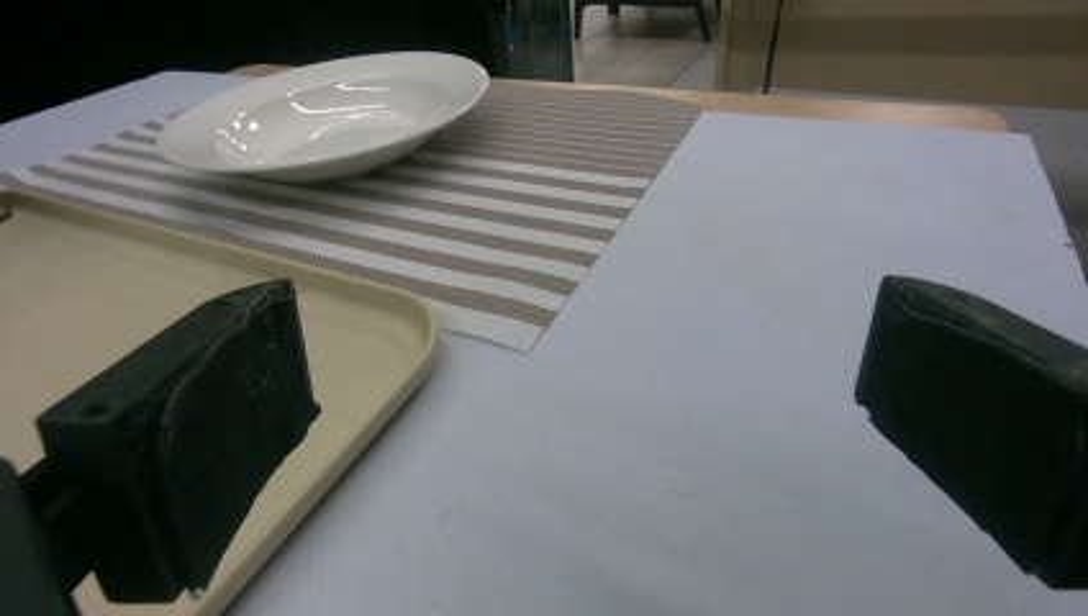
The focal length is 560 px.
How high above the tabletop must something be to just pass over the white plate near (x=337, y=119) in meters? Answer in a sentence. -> Its top is 0.034 metres up.
